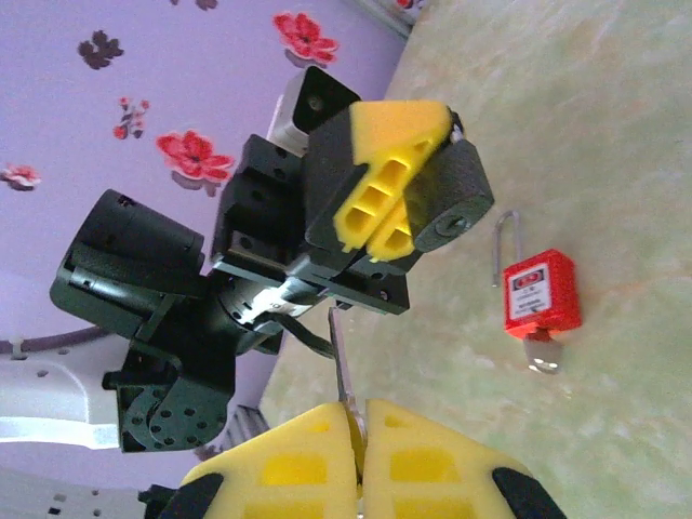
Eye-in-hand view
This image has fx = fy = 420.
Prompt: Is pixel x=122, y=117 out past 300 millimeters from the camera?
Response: yep

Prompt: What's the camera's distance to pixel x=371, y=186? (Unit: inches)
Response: 6.4

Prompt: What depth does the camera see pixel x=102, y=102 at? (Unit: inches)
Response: 23.6

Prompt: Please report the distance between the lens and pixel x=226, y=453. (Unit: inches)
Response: 2.7

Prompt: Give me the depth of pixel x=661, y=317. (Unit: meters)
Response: 0.204

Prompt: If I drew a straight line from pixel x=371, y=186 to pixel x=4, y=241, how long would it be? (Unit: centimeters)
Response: 62.7

